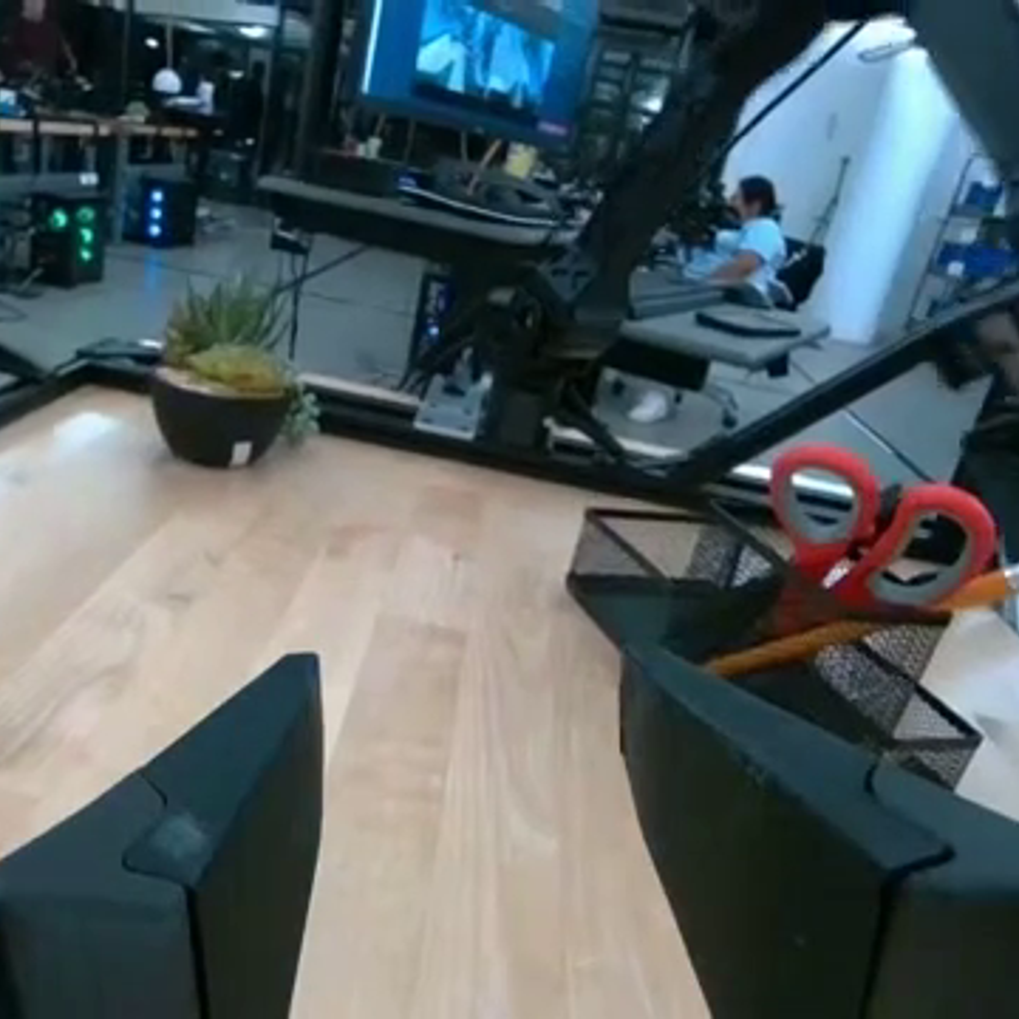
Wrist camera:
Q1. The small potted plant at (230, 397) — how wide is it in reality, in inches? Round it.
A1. 4 in

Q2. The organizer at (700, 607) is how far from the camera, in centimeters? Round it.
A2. 45 cm

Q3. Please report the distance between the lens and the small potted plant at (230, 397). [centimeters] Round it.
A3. 62 cm

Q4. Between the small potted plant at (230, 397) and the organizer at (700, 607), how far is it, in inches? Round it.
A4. 13 in

